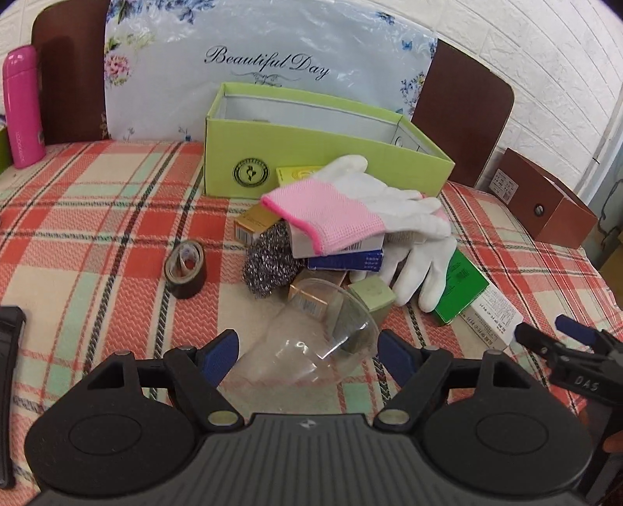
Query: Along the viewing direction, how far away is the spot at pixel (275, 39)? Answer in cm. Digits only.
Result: 29.6
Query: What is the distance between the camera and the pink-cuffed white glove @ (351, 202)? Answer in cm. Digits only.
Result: 20.0
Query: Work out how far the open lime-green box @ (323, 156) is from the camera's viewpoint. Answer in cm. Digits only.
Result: 26.8
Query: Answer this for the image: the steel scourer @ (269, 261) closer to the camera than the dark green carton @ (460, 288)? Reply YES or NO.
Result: YES
